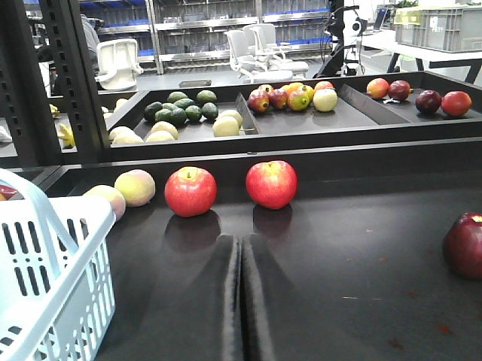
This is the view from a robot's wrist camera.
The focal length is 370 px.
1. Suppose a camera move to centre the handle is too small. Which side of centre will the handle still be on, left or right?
left
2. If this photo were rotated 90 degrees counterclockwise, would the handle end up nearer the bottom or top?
bottom
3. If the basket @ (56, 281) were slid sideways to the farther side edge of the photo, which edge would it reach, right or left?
right
